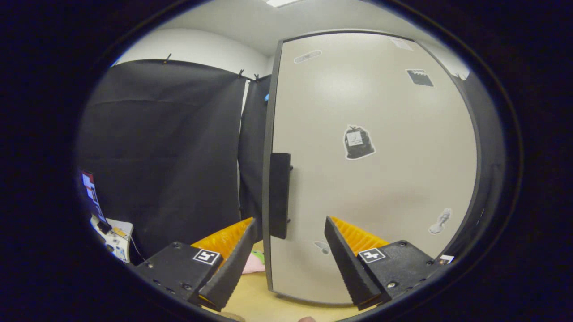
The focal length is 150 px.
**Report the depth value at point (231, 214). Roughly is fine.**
0.93 m

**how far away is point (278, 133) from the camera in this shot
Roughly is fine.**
0.28 m

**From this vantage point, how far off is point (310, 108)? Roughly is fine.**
0.24 m

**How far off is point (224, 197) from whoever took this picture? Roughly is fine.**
0.89 m

